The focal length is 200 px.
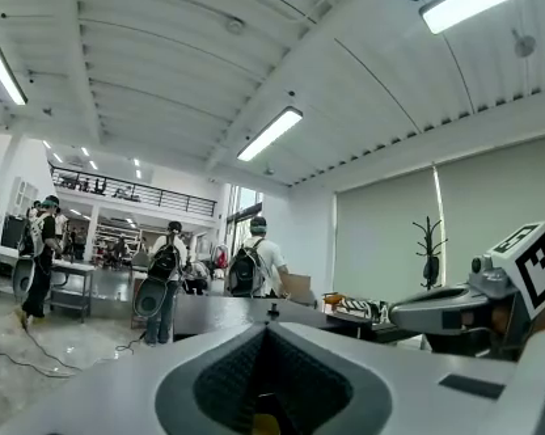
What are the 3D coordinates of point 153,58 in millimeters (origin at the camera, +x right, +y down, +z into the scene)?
(-1052, -1469, 1348)

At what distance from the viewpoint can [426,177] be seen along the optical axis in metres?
2.221

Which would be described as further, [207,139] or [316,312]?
[207,139]

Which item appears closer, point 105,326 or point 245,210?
point 105,326

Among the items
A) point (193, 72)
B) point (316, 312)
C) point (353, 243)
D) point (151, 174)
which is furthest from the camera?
point (151, 174)

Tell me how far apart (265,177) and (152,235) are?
3.075 meters

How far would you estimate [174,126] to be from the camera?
2.360 m

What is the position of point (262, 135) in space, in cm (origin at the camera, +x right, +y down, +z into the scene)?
(-9.7, -85.5, 197.6)

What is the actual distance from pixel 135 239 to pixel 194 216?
1622 millimetres

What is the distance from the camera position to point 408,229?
235.3 cm

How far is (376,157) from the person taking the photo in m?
2.608

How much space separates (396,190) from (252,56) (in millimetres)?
2418

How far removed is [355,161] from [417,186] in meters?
0.966

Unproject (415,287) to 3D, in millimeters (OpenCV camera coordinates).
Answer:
(1847, 877, 2148)

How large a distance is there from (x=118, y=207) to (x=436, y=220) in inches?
228.52

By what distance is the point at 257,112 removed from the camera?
2096 millimetres

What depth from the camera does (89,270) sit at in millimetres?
1975

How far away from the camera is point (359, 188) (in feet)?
9.929

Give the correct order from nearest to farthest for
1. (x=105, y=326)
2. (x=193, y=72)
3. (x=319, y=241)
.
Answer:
(x=193, y=72)
(x=105, y=326)
(x=319, y=241)

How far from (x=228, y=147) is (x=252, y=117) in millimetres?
621

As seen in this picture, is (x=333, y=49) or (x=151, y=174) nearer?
(x=333, y=49)

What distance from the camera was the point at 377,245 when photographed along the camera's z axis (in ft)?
8.779

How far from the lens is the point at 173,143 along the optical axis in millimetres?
2755
